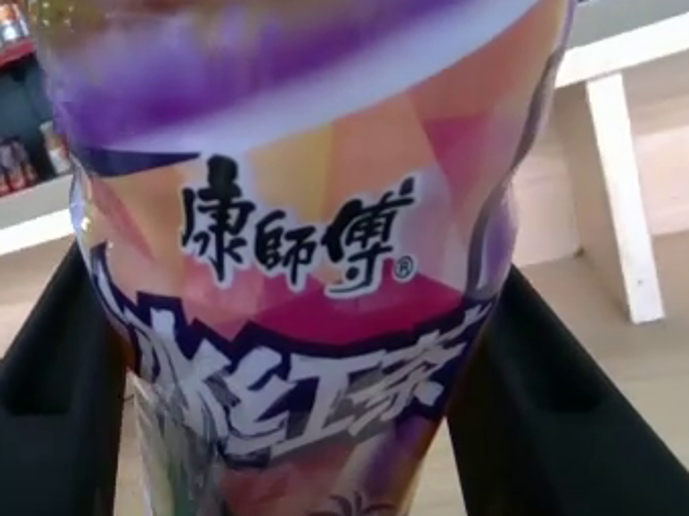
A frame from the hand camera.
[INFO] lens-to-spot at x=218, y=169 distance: 2.5 in.
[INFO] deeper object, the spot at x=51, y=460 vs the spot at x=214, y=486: The spot at x=214, y=486.
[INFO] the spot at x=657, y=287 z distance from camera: 16.7 in.
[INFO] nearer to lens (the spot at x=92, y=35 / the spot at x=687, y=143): The spot at x=92, y=35.
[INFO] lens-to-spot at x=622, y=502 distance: 2.9 in.
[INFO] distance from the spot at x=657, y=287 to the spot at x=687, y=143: 4.4 in.
